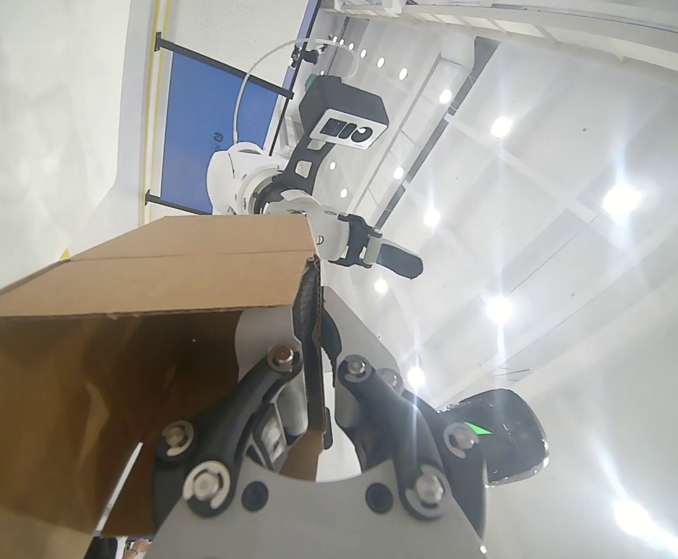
Give the 3D distance separating the point at (x=541, y=260) and the point at (x=48, y=446).
[A] 2.79 metres
[B] 9.17 metres
[C] 16.62 metres
[D] 5.06 metres
D

Give the 3D distance separating the point at (x=160, y=261) and the point at (x=499, y=111).
[A] 8.92 metres
[B] 13.20 metres
[C] 19.54 metres
[D] 6.03 metres
D

Give the 3D distance separating the point at (x=613, y=215) and the point at (x=498, y=516).
[A] 2.01 metres
[B] 4.18 metres
B

I'm trying to tell which is farther from the camera, the point at (x=498, y=516) or the point at (x=447, y=187).
[A] the point at (x=498, y=516)
[B] the point at (x=447, y=187)
B

What depth does the camera see the point at (x=499, y=111) at?
[A] 3.32 metres
[B] 4.80 metres
B

Is the point at (x=48, y=446) more distant from the camera than 0.06 metres?
[A] No
[B] Yes
B

what depth is the point at (x=160, y=261) at
[A] 0.23 metres
[B] 0.11 metres
B

